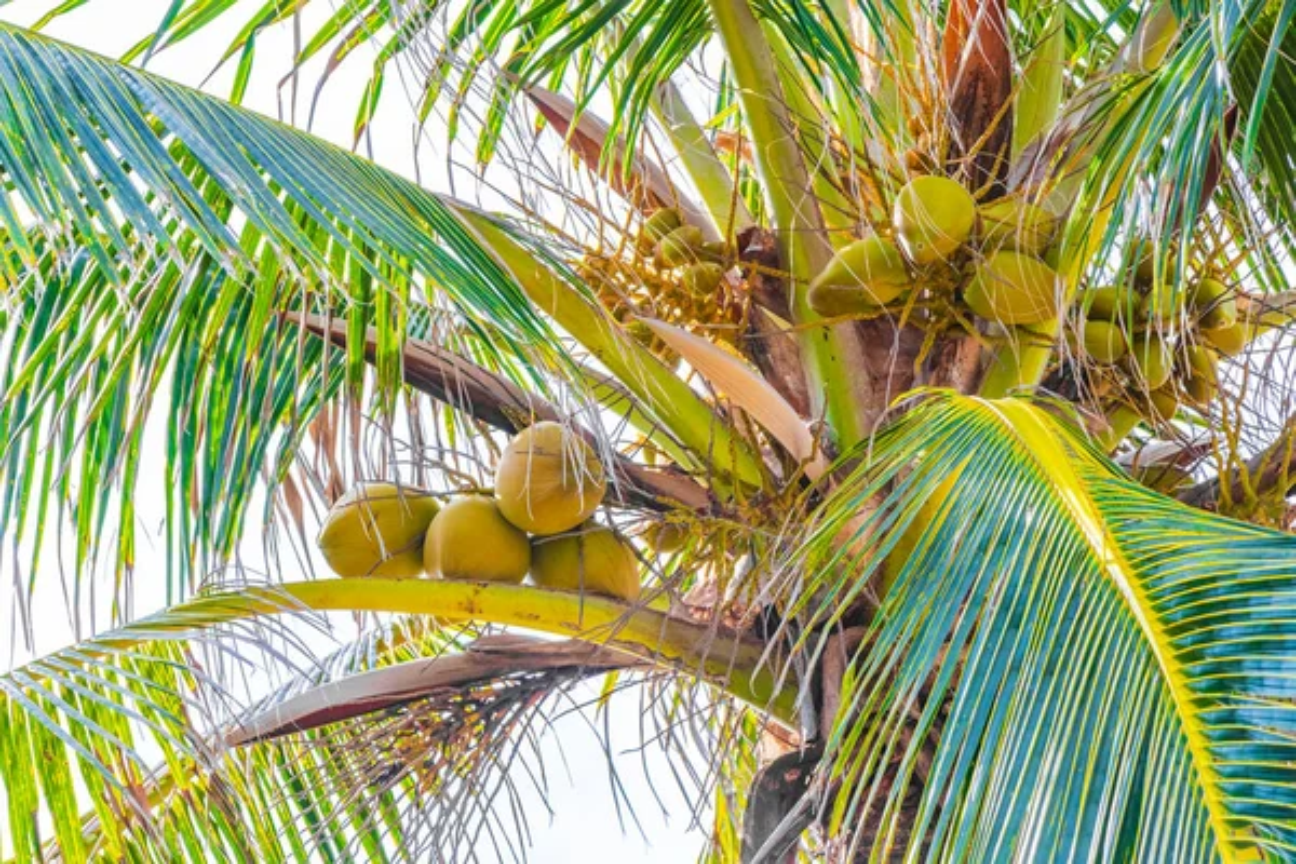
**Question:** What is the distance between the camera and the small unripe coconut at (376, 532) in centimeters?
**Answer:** Around 445 cm

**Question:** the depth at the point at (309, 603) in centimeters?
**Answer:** Around 435 cm

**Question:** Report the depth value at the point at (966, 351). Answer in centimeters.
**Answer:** Around 470 cm

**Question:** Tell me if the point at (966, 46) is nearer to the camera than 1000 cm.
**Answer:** Yes

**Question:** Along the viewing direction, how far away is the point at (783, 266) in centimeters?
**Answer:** Around 472 cm

